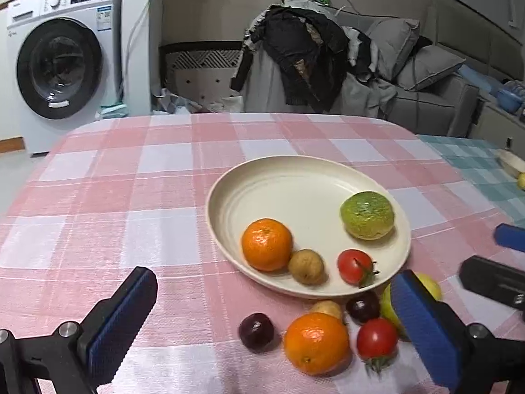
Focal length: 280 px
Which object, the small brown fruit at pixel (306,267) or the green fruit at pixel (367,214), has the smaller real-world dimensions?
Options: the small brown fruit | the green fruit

the small brown fruit

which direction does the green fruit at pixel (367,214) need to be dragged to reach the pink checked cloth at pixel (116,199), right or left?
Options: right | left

left

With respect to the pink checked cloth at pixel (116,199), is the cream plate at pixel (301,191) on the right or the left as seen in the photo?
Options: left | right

right

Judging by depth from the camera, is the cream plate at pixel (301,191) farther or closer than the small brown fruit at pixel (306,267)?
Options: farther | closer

farther

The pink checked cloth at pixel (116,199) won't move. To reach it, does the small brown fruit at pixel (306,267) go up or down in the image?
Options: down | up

up

